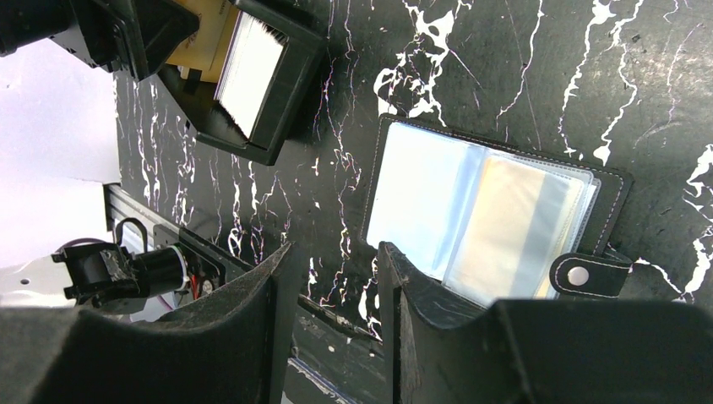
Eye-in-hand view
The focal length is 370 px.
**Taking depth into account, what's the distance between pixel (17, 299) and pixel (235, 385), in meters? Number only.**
0.451

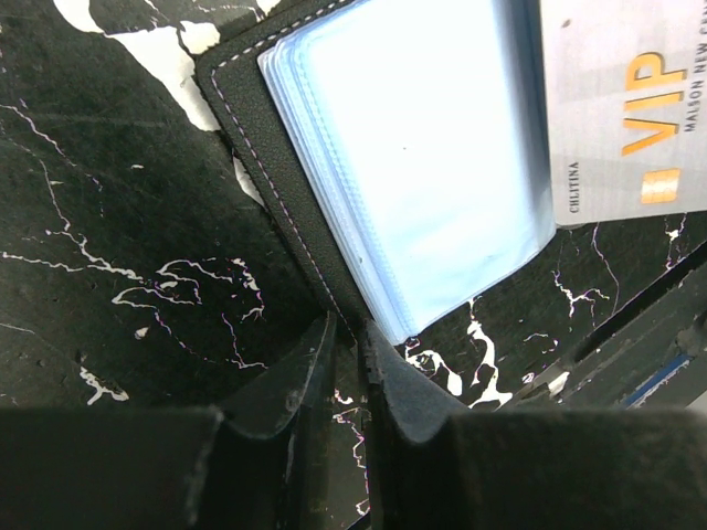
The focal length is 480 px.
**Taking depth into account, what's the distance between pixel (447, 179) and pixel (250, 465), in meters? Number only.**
0.102

